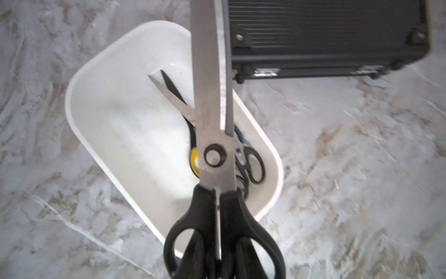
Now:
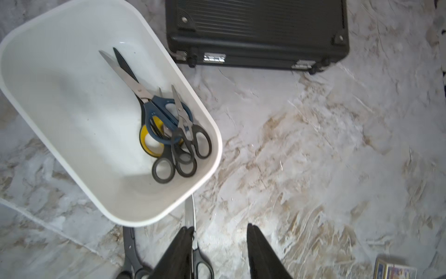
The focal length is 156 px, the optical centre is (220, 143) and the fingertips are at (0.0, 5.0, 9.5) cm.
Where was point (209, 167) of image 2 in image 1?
[267, 195]
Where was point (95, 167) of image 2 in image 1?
[150, 194]
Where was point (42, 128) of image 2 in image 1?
[102, 156]
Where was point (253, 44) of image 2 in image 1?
[313, 55]
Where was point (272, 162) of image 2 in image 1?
[326, 181]
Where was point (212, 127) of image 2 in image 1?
[268, 150]
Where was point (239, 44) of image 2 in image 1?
[297, 56]
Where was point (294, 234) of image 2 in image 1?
[352, 260]
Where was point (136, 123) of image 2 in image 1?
[184, 145]
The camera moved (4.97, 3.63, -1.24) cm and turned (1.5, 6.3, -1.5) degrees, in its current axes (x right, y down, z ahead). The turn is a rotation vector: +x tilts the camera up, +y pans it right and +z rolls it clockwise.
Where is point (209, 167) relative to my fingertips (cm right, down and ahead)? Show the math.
In image 1: (267, 195)
Lens distortion: small
Corrected for the turn = (267, 195) rotated by (-1.5, -6.3, 1.5) degrees = (248, 199)
Shift in x = 248 - 209 = 39 px
Pixels from centre = 248 - 220 = 28 px
Depth = (focal length · move right - pixels from centre · move ahead) / shift = (156 · 4.97 - 28 · (-1.24)) / 39 = (775.32 - (-34.72)) / 39 = 810.04 / 39 = 20.8 cm
Right of the camera ≈ -1.5 cm
Down from the camera ≈ 3.0 cm
From the fingertips = (right, down, depth) - fingertips = (-1.5, 3.0, 20.8) - (0.0, 5.0, 9.5) = (-1.5, -2.0, 11.3) cm
Would the fingertips close on that exact spot? no
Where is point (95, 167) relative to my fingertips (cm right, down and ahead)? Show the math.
In image 1: (150, 194)
Lens distortion: small, but non-square pixels can throw off triangulation
Depth ≈ 21.1 cm
Right of the camera ≈ -17.0 cm
Down from the camera ≈ 3.1 cm
From the fingertips = (right, down, depth) - fingertips = (-17.0, 3.1, 21.1) - (0.0, 5.0, 9.5) = (-17.0, -1.9, 11.6) cm
Would the fingertips close on that exact spot? no
